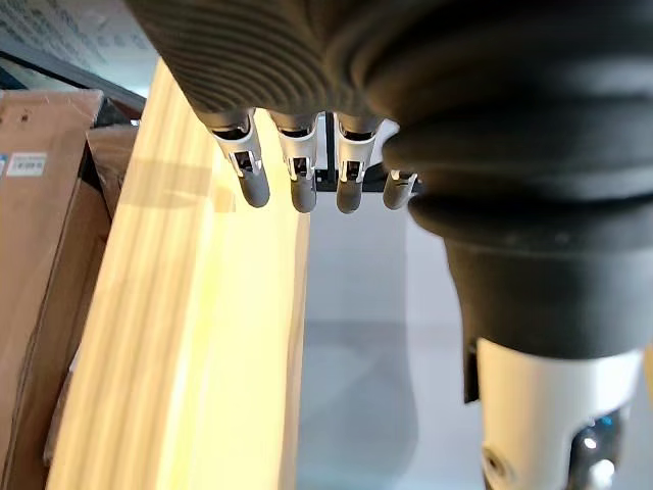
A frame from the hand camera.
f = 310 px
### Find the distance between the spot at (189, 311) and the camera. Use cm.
13.3 cm

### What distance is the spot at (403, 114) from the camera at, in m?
0.065 m

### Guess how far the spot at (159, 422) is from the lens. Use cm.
10.9 cm

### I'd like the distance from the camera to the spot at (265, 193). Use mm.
137 mm

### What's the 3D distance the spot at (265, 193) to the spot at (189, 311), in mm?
61 mm

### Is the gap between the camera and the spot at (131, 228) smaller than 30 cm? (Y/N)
Y

